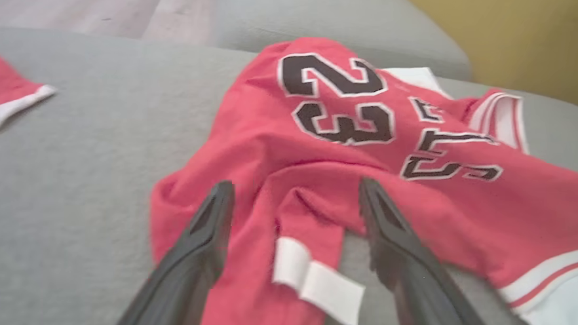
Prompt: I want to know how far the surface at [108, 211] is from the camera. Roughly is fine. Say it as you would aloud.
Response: one hundred ninety-four millimetres

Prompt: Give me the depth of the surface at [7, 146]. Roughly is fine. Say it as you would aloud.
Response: two hundred thirteen millimetres

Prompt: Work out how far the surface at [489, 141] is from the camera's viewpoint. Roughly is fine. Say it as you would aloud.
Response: two hundred twenty-six millimetres

